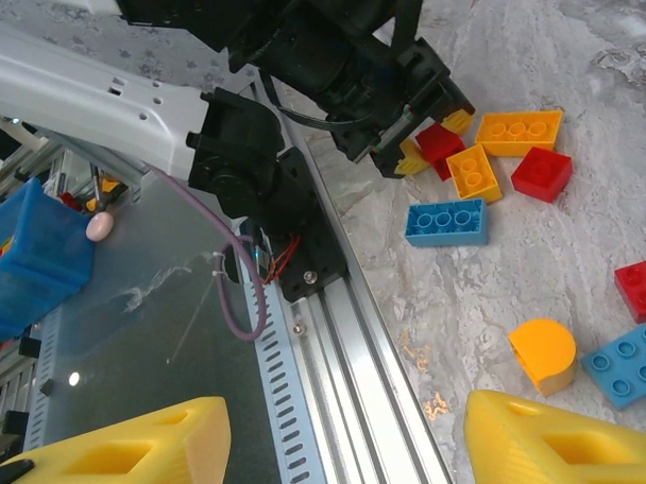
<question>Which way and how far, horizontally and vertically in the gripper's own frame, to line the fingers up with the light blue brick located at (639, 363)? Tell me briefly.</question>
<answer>Go 16.9cm right and 8.4cm down.</answer>
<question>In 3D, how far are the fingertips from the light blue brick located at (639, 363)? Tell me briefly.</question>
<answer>Close to 22.2cm.</answer>
